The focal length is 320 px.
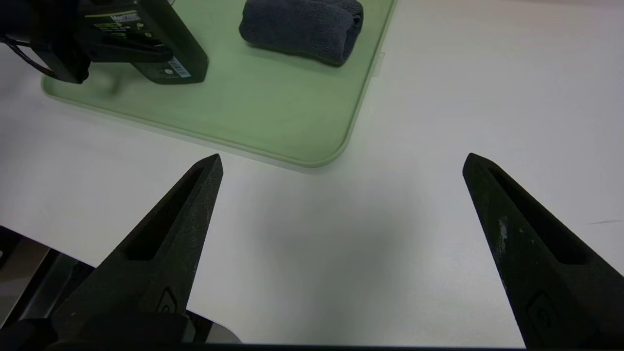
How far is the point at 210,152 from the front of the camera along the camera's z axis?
306 millimetres

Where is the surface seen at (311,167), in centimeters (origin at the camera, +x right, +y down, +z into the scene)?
(-0.3, -0.8, 28.3)

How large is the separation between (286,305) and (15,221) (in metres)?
0.297

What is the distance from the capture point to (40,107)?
1.215 ft

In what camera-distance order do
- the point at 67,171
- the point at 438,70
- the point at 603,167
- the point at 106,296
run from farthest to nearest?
the point at 67,171 > the point at 438,70 > the point at 603,167 > the point at 106,296

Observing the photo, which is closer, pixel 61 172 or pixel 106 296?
pixel 106 296

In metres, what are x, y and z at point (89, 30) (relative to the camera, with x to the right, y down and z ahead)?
(-0.193, -0.126, 0.269)

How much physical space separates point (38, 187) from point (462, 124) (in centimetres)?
42.6

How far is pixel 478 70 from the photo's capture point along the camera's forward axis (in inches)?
11.35

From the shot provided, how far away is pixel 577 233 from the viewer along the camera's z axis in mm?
228

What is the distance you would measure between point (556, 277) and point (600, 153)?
24.8cm

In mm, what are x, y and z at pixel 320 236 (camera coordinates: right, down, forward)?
(5, 49, 260)

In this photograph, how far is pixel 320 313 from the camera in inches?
9.42

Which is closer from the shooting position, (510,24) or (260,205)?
(260,205)

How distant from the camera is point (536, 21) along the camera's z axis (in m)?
0.296

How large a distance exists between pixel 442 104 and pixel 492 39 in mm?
86

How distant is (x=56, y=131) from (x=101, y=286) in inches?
15.26

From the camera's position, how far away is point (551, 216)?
0.083 metres

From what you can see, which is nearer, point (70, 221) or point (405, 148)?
point (405, 148)

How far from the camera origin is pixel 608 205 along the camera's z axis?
0.756 ft

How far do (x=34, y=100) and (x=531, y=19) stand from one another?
551 millimetres

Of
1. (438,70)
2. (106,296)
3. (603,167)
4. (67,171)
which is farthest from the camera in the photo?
(67,171)

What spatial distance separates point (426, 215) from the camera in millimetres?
251
